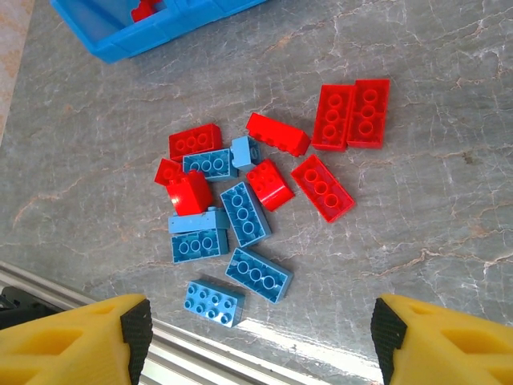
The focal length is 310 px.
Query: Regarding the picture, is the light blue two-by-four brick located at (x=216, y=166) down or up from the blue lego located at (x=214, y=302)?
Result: Up
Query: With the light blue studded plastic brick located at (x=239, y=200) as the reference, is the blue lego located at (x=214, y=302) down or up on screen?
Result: Down
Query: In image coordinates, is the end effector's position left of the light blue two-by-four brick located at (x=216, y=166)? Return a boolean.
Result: False
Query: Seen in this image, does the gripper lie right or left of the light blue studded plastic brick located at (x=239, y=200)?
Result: Right
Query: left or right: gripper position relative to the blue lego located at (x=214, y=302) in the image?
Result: Right
